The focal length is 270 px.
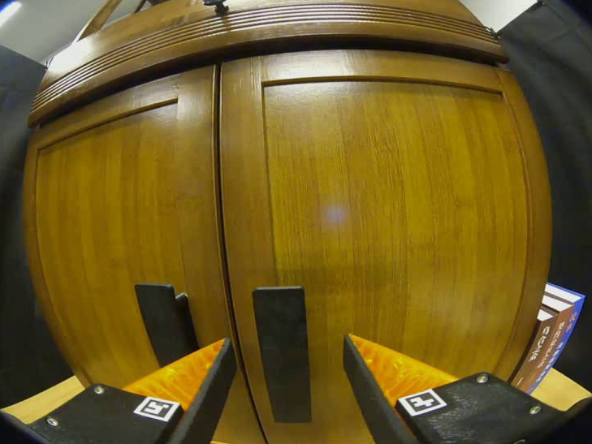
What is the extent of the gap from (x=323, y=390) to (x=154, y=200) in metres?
0.235

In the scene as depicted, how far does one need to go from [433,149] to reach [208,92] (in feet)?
0.587

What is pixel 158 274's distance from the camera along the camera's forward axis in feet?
0.604

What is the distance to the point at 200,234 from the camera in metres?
0.180

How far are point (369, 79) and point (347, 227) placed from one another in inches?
5.14

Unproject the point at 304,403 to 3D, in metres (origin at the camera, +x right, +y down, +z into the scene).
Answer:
(0.011, 0.170, 0.165)

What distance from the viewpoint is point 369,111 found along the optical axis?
169 millimetres

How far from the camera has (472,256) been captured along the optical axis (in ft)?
0.566

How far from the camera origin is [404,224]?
175 millimetres

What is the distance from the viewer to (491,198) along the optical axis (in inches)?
6.61

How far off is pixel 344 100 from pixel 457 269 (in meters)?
0.170

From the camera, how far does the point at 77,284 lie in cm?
18.6

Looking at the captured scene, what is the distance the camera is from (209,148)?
17.5cm

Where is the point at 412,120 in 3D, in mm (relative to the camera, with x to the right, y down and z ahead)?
(89, -85, 168)

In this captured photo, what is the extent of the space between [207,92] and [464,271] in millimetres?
258

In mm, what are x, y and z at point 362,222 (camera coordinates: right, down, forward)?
(46, 1, 176)

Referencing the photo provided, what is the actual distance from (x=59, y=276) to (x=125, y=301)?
0.101 metres

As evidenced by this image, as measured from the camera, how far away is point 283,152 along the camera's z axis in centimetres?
17.5
